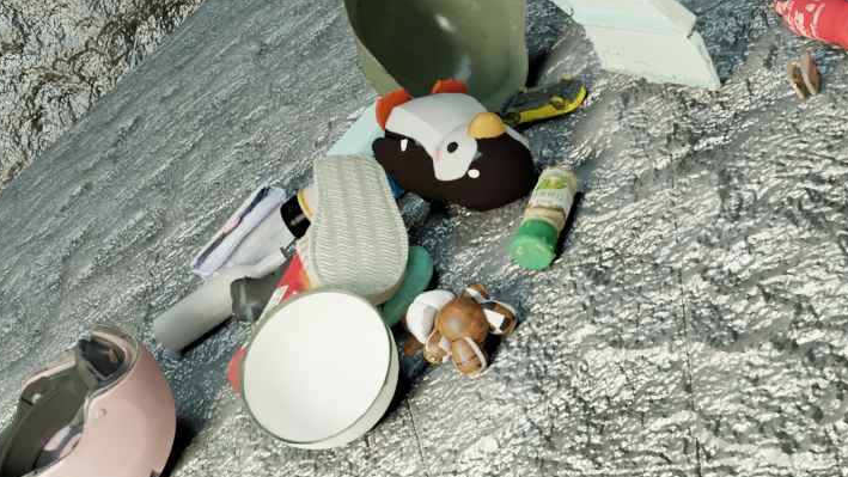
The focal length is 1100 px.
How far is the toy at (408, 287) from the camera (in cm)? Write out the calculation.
Endpoints: (426, 250), (390, 326)
Actual size ≈ 8.8 cm
Size in the image = √((426 - 390)² + (326 - 250)²) = 84 px
Distance from the camera = focal length × actual size / size in the image = 1100 × 8.8 / 84 = 115.2 cm
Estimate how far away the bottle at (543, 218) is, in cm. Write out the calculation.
Endpoints: (561, 166), (527, 268)
Actual size ≈ 10.4 cm
Size in the image = √((561 - 527)² + (268 - 166)²) = 108 px
Distance from the camera = focal length × actual size / size in the image = 1100 × 10.4 / 108 = 105.9 cm
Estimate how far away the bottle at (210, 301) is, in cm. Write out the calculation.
Endpoints: (157, 342), (284, 253)
Actual size ≈ 19.5 cm
Size in the image = √((284 - 157)² + (342 - 253)²) = 155 px
Distance from the camera = focal length × actual size / size in the image = 1100 × 19.5 / 155 = 138.4 cm
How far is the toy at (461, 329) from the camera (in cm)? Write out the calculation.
Endpoints: (402, 321), (519, 321)
Actual size ≈ 10.7 cm
Size in the image = 519 - 402 = 117 px
Distance from the camera = focal length × actual size / size in the image = 1100 × 10.7 / 117 = 100.6 cm
